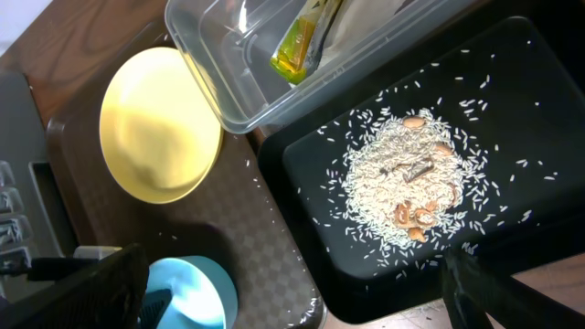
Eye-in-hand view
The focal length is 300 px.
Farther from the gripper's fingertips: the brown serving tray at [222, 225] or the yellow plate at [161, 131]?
yellow plate

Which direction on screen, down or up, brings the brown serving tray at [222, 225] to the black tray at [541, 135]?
up

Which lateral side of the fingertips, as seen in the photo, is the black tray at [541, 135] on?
right

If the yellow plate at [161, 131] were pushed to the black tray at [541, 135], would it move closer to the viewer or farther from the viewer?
closer

